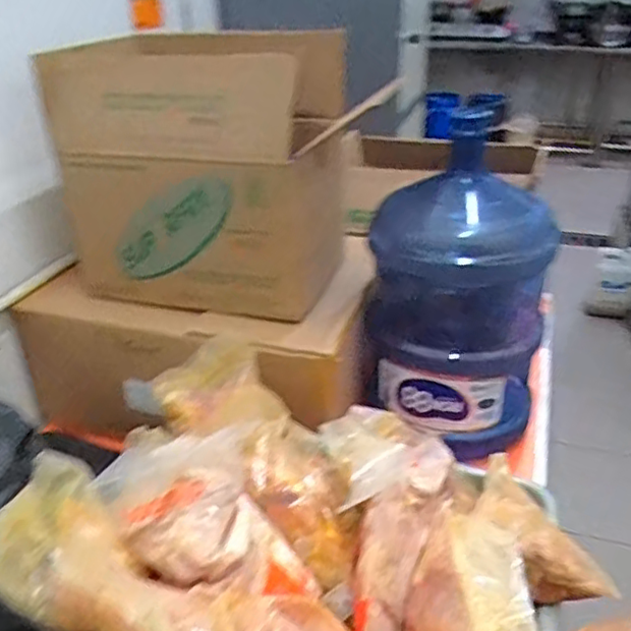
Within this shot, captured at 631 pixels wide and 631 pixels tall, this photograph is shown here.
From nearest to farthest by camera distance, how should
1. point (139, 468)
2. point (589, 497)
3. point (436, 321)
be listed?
point (139, 468) < point (436, 321) < point (589, 497)

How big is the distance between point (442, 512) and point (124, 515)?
0.992 feet

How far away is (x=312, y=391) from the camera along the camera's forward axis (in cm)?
90.4

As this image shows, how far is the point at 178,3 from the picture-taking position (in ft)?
3.94

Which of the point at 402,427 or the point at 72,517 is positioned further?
the point at 402,427

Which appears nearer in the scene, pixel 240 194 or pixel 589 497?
pixel 240 194

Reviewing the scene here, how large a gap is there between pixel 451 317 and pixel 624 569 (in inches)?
38.10

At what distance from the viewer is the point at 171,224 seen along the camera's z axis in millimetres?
867

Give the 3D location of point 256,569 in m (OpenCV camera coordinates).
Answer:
(-0.056, 0.242, 0.608)

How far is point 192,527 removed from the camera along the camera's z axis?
0.59 meters

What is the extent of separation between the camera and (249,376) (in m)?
0.77

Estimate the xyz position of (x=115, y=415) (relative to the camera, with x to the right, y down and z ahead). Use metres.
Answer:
(-0.305, 0.153, 0.973)

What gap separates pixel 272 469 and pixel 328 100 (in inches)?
22.61

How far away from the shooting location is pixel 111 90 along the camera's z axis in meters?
0.82

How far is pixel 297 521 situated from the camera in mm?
648

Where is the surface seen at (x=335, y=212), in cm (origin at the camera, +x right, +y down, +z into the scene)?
(3.2, -16.6, 102.4)

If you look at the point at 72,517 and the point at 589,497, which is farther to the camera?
the point at 589,497

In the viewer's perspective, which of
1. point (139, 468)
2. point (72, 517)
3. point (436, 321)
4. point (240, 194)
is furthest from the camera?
point (436, 321)

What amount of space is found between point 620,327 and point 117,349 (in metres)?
2.30

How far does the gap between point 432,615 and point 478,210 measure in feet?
1.71

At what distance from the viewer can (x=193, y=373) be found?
79.4 cm

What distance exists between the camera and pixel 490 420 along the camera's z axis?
36.23 inches

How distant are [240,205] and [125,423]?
0.39 metres
